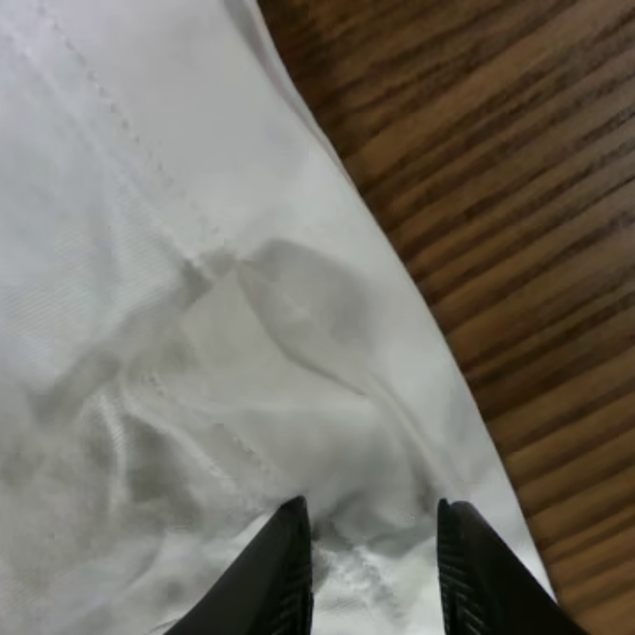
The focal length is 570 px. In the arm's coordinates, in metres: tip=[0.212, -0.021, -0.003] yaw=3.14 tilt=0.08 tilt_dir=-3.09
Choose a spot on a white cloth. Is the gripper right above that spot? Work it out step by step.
White cloth: at (140, 358)
Spot straight below the gripper: (384, 498)
Gap right in the picture ≈ -0.037 m
Gap up in the picture ≈ 0.028 m
Picture right, in the arm's axes = (cos(yaw), sin(yaw)) = (cos(3.14), sin(3.14)) = (-1.000, 0.002)
Picture up, in the arm's axes = (-sin(yaw), cos(yaw)) = (-0.002, -1.000)
Move = gap right × picture right + gap up × picture up = -0.037 × (-1.000, 0.002) + 0.028 × (-0.002, -1.000) = (0.037, -0.028) m
Target = tip + move = (0.212, -0.021) + (0.037, -0.028) = (0.249, -0.049) m
Distance to move = √(0.037² + (-0.028)²) = 0.046 m
Lined up (within 0.02 m)? 0.046 ≥ 0.02, so no
